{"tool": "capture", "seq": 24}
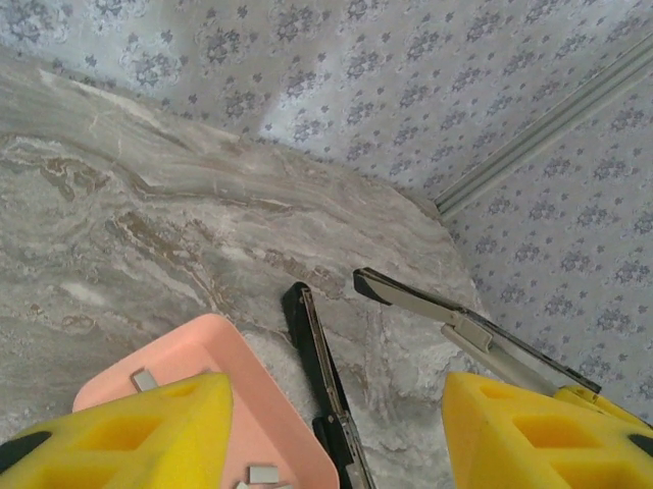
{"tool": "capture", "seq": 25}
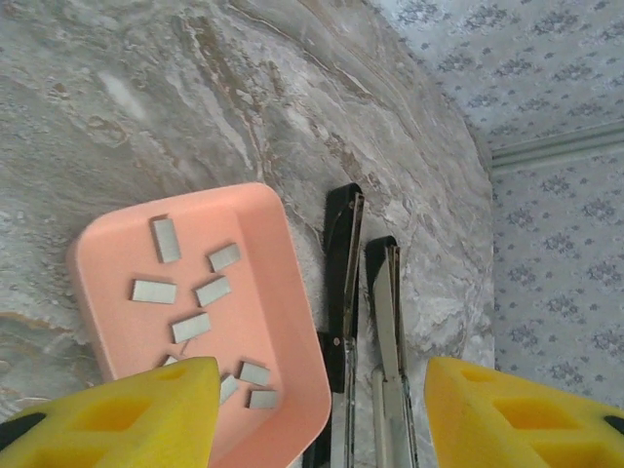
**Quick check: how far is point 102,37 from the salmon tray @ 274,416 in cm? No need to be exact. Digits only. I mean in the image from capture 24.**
42

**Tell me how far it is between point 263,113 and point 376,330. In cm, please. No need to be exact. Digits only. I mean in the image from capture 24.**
34

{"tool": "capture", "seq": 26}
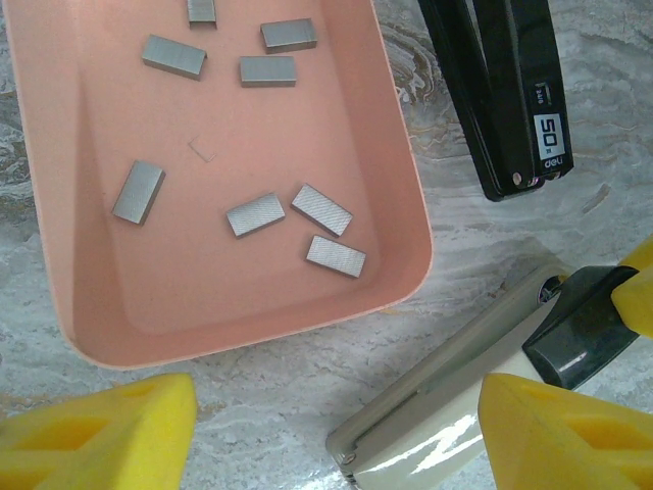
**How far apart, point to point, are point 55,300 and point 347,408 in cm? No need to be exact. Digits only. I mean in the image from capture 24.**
27

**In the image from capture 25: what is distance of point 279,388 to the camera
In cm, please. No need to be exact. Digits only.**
30

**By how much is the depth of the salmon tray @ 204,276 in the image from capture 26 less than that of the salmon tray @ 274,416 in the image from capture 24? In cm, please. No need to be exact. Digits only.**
16

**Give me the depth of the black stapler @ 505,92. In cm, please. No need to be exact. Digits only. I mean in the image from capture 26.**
18

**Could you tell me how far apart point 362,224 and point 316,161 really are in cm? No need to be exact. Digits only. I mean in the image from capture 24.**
13

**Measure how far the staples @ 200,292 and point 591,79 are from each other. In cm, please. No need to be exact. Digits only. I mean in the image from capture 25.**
64

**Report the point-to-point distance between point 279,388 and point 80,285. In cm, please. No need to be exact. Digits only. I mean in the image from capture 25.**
18

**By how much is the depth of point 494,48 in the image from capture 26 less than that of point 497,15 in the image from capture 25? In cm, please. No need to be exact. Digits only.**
29

